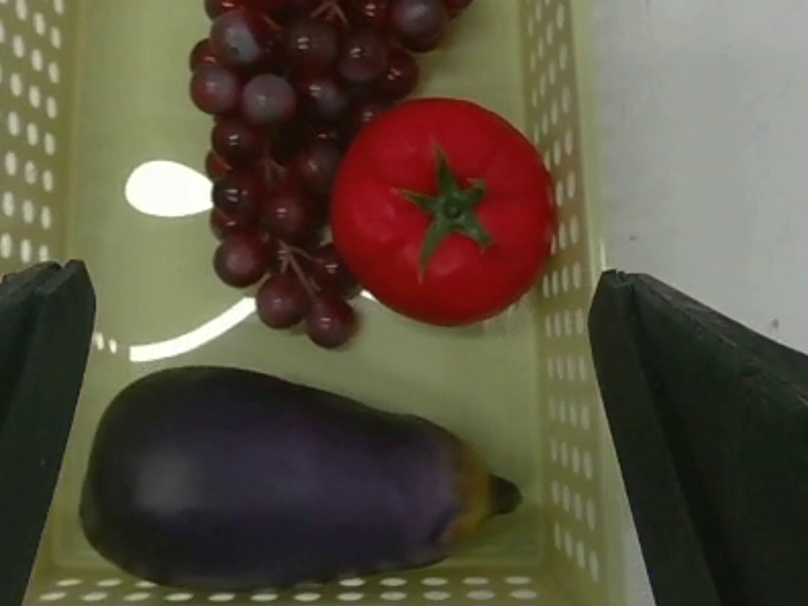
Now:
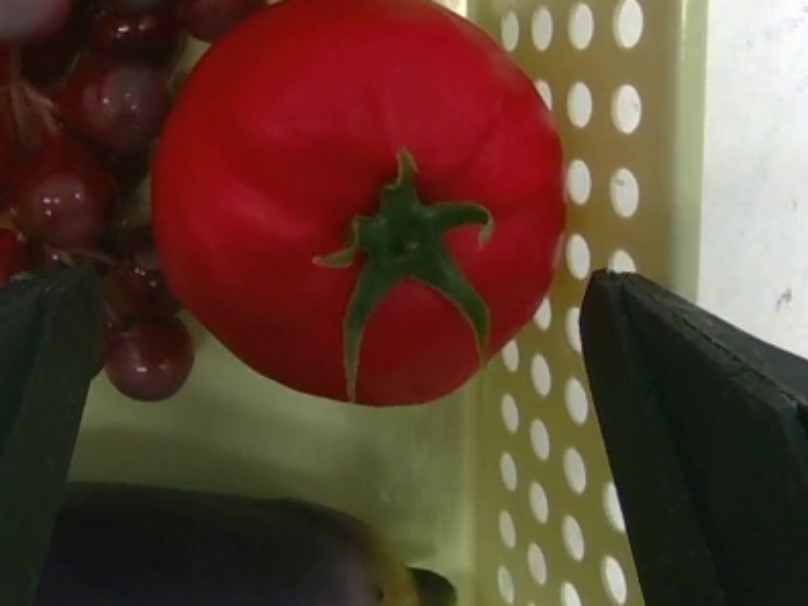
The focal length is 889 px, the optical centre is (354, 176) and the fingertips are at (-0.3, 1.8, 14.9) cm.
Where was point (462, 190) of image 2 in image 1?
[478, 179]
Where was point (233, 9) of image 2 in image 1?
[375, 119]
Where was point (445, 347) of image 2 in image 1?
[479, 268]
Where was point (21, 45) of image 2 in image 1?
[271, 136]
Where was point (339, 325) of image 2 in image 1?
[417, 257]
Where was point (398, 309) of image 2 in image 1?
[450, 251]
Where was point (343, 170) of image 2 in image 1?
[419, 171]
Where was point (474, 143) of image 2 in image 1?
[486, 157]
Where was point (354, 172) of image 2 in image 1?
[424, 172]
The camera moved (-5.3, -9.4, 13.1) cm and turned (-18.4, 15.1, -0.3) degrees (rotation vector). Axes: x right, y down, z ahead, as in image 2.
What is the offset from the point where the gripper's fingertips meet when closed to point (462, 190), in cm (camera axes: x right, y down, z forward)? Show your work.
Match in image 1: (478, 179)
Lens distortion: small
Corrected for the turn = (478, 179) rotated by (18.4, -15.1, 0.3) degrees = (241, -118)
Parallax in y = -118 - 190 = -308 px
Pixels from centre = -118 - 176 = -294 px
Depth = (focal length · move down - pixels from centre · move ahead) / parallax = (889 · (-9.4) - (-294) · 13.1) / (-308) = (-8356.6 - (-3851.4)) / (-308) = -4505.2 / (-308) = 14.6 cm
Right of the camera = (x - centre x) · depth / focal length = (462 - 354) · 14.6 / 889 = 1.8 cm
Down from the camera = (y - centre y) · depth / focal length = (190 - 176) · 14.6 / 889 = 0.2 cm
Offset = (right, down, depth) - fingertips = (1.8, 0.2, 14.6) - (-0.3, 1.8, 14.9) = (2.1, -1.6, -0.3) cm
Would closing now pinch that exact spot? maybe
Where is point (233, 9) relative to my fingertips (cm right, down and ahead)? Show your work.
Match in image 1: (375, 119)
Lens distortion: small
Corrected for the turn = (375, 119) rotated by (18.4, -15.1, 0.3) degrees = (128, -193)
Parallax in y = -193 - 9 = -202 px
Pixels from centre = -193 - 176 = -369 px
Depth = (focal length · move down - pixels from centre · move ahead) / parallax = (889 · (-9.4) - (-369) · 13.1) / (-202) = (-8356.6 - (-4833.9)) / (-202) = -3522.7 / (-202) = 17.4 cm
Right of the camera = (x - centre x) · depth / focal length = (233 - 354) · 17.4 / 889 = -2.4 cm
Down from the camera = (y - centre y) · depth / focal length = (9 - 176) · 17.4 / 889 = -3.3 cm
Offset = (right, down, depth) - fingertips = (-2.4, -3.3, 17.4) - (-0.3, 1.8, 14.9) = (-2.1, -5.1, 2.5) cm
Would closing now pinch that exact spot? no
